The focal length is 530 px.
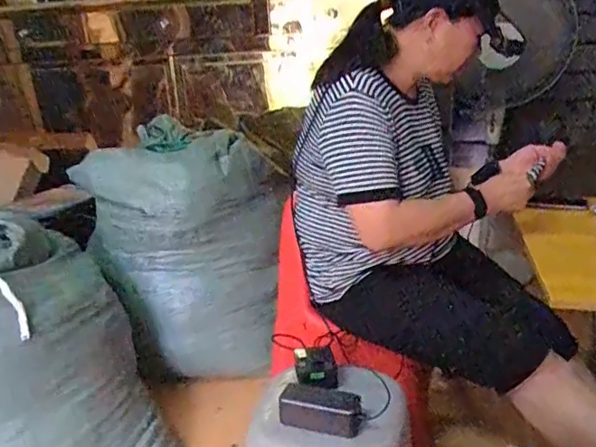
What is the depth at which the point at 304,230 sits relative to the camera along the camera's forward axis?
1.22 meters

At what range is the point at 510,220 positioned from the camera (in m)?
1.09

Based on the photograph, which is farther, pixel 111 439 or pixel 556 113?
pixel 556 113

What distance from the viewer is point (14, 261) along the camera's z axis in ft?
4.13

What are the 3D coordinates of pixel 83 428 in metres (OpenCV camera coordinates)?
(-0.435, 0.416, 1.080)

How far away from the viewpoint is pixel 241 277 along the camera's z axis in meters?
1.49

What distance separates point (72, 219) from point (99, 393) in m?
0.88

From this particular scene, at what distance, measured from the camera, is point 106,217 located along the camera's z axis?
60.31 inches

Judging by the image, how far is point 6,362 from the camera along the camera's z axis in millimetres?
1015

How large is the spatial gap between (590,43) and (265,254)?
1897 millimetres

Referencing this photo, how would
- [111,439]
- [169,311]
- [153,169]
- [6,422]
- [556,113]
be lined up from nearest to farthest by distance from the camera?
[6,422] → [111,439] → [153,169] → [169,311] → [556,113]

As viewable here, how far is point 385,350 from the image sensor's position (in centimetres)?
112.2

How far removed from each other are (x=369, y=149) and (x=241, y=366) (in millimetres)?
815

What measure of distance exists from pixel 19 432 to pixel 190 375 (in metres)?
0.60

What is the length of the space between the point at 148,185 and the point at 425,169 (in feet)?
2.39

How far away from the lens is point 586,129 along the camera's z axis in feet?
8.36

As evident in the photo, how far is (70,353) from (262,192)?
655mm

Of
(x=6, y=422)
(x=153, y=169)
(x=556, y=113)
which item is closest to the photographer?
(x=6, y=422)

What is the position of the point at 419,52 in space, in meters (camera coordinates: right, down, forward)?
(0.246, -0.346, 1.076)

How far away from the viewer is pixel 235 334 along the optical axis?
155.0 centimetres

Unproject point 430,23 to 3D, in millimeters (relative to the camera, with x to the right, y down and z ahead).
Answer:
(260, -391, 1039)

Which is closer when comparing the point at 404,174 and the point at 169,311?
the point at 404,174

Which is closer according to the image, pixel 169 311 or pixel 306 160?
pixel 306 160
